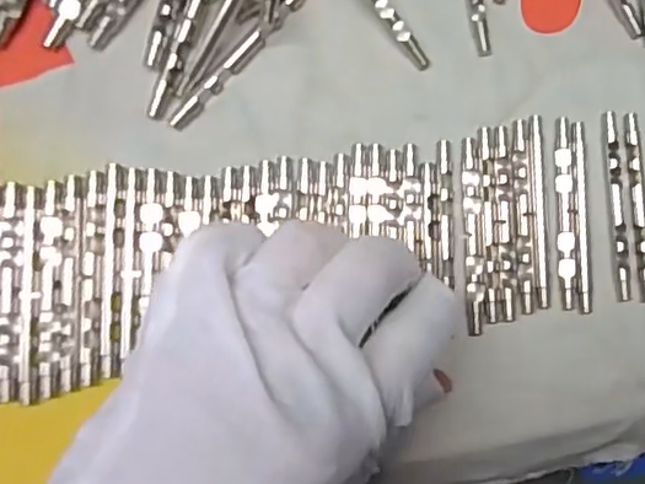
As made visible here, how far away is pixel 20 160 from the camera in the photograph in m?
0.258

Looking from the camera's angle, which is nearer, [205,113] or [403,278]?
[403,278]

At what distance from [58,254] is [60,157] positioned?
0.032m

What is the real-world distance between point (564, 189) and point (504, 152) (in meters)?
0.025

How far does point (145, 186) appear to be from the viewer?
251 mm

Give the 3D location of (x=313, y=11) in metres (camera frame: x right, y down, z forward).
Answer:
(-0.001, -0.082, 0.252)

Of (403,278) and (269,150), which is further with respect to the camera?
(269,150)

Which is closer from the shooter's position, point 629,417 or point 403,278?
point 403,278

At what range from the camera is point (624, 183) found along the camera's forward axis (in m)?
0.236

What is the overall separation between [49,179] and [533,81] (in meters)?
0.166

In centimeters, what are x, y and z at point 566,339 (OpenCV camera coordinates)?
(8.7, 3.5, 23.6)

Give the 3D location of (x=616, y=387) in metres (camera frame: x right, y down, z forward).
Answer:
(0.105, 0.053, 0.234)

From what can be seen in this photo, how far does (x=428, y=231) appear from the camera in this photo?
0.788 feet

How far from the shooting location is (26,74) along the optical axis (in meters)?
0.261

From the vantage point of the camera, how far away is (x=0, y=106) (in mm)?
261

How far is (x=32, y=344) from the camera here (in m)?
0.251

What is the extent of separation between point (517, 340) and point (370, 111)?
0.096m

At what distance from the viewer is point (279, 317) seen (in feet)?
0.597

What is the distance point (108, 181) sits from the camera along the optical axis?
25.2 cm

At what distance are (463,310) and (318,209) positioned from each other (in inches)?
2.39

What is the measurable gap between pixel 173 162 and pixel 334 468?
12.3 cm
